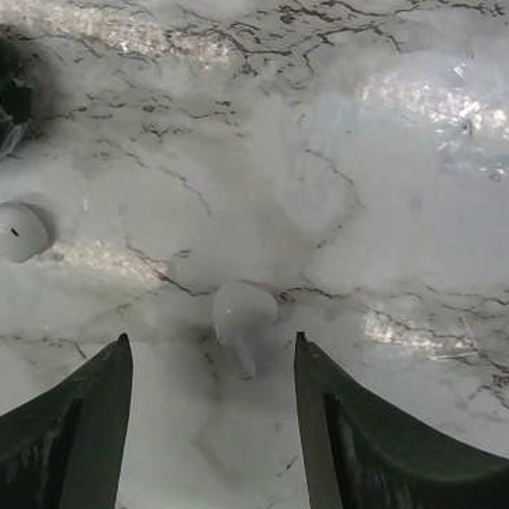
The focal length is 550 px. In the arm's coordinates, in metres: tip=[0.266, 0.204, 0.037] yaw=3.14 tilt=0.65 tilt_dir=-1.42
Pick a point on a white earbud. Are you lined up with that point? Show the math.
White earbud: pixel (13, 232)
Going straight down, the gripper lands at: (223, 329)
Error right in the image ~ -0.058 m
Error up in the image ~ 0.032 m
Image right, in the arm's axes = (cos(yaw), sin(yaw)) = (cos(3.14), sin(3.14)) = (-1.000, 0.002)
Image up, in the arm's axes = (-sin(yaw), cos(yaw)) = (-0.002, -1.000)
Move = error right * image right + error up * image up = -0.058 * (-1.000, 0.002) + 0.032 * (-0.002, -1.000) = (0.058, -0.032) m
Goal = tip + move = (0.266, 0.204) + (0.058, -0.032) = (0.324, 0.172) m
Distance to move = sqrt(0.058**2 + (-0.032)**2) = 0.066 m
Lined up (within 0.02 m)? 0.066 >= 0.02, so no
